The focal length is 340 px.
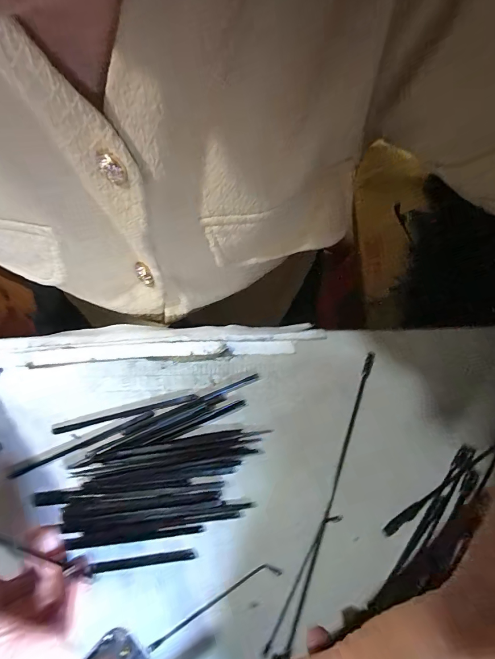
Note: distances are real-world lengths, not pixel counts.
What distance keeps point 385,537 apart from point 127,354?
20.4 centimetres

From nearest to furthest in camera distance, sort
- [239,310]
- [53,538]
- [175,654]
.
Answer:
[53,538] → [175,654] → [239,310]

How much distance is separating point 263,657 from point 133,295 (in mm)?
239

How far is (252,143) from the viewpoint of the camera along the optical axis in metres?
0.17

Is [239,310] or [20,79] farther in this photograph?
[239,310]

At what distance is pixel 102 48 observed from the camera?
0.15m

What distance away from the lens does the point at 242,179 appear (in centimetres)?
18.2

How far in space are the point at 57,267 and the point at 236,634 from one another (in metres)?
0.25

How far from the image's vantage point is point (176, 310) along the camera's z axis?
260mm

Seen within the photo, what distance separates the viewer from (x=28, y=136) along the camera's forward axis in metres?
0.17

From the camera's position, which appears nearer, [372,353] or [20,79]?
[20,79]

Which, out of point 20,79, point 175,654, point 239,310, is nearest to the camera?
point 20,79

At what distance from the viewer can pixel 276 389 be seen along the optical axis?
0.771 feet

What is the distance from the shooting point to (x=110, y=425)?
23.1 cm

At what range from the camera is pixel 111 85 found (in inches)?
5.95

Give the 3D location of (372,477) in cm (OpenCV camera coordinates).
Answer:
(8.0, 9.6, 22.1)

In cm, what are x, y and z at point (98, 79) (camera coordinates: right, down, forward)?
(-7.3, -12.1, 16.2)

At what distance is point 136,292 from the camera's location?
24.8 centimetres

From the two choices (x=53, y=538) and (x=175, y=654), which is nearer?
(x=53, y=538)

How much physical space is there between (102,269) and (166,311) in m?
0.05

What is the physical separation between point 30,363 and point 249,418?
0.16m

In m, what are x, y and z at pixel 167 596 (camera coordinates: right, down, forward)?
(-0.049, 0.162, 0.206)

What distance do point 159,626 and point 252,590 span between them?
0.194 ft
